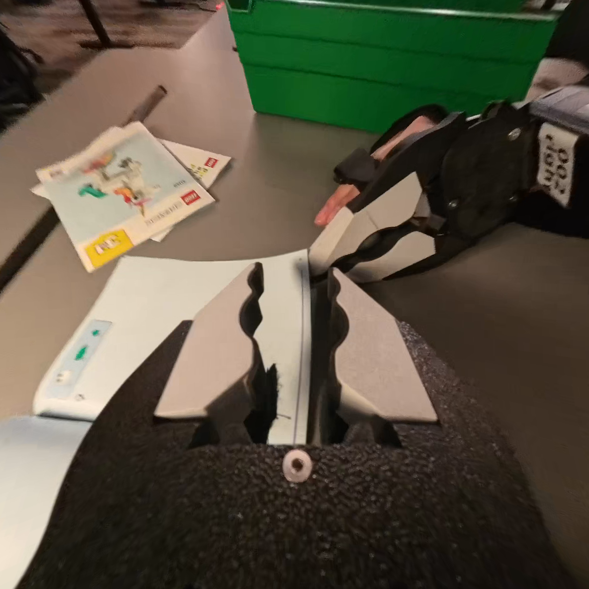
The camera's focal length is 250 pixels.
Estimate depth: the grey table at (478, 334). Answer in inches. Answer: 6.8
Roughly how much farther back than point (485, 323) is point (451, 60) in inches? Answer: 1.4
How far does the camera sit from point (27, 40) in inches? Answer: 101.7
